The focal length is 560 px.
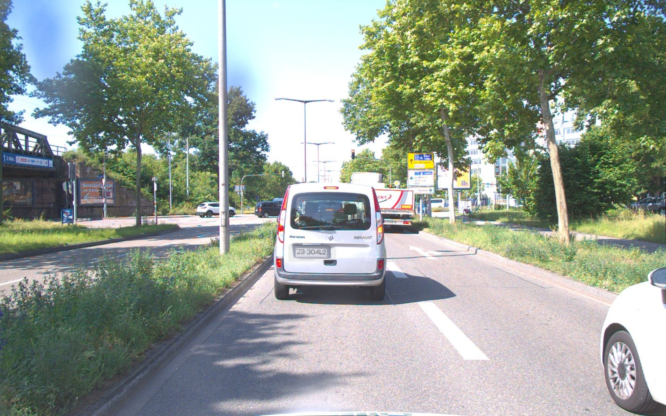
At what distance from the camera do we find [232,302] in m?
8.51

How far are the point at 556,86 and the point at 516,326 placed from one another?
39.9 feet

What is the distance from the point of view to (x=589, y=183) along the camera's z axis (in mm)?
31708

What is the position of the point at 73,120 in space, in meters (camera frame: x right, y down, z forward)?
(-15.86, -4.83, 33.50)

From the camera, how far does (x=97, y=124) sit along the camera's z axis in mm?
35178

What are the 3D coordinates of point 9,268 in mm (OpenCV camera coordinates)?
(-8393, 1548, 14276)

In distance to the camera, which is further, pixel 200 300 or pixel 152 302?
pixel 200 300

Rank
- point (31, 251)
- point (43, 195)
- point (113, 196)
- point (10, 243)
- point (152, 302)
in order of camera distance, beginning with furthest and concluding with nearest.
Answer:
point (113, 196) > point (43, 195) > point (10, 243) > point (31, 251) > point (152, 302)

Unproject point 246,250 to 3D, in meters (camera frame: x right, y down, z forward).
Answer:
(-2.31, 1.10, 14.03)

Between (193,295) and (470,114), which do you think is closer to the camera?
(193,295)

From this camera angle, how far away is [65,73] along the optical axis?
2869 cm

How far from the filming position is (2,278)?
39.5 feet

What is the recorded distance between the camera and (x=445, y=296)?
9.39 m

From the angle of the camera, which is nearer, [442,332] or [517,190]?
[442,332]

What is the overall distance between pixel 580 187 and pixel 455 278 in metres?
23.6

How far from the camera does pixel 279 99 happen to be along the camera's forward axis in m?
49.8

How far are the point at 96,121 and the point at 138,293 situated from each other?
27496mm

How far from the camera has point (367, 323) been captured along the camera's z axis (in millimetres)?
7542

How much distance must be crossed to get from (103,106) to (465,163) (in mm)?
26397

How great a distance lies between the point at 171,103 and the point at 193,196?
48.6 meters

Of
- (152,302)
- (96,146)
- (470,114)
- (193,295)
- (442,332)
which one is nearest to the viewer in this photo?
(152,302)

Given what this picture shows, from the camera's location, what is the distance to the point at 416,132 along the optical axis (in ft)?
139

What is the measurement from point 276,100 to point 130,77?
20.6 m
